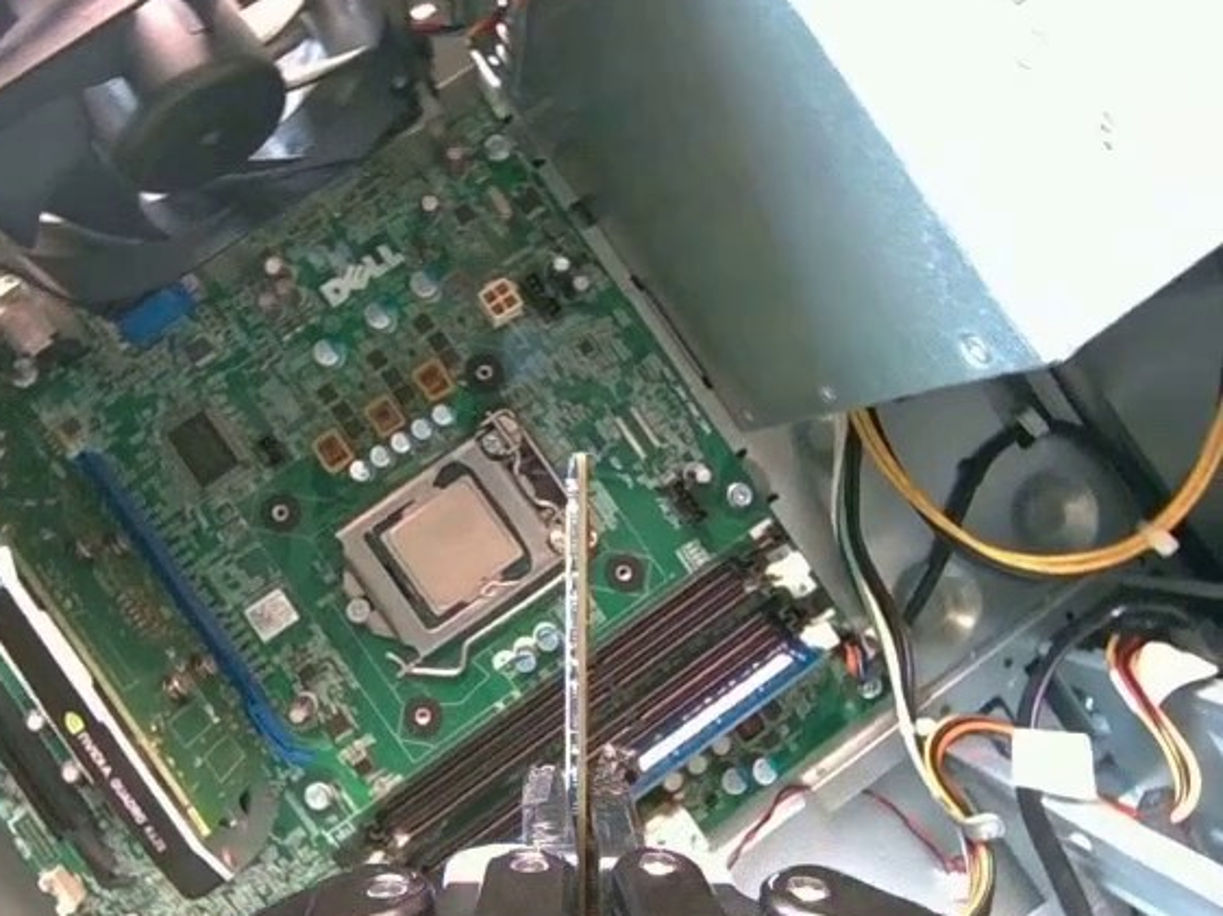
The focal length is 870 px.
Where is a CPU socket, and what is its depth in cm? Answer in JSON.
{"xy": [451, 551], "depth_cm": 25.9}
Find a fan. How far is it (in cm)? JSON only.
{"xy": [166, 85], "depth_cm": 15.0}
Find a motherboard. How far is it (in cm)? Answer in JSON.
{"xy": [205, 562], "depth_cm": 26.0}
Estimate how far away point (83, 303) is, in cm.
19.1
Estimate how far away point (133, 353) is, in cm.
26.0
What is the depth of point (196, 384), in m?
0.26
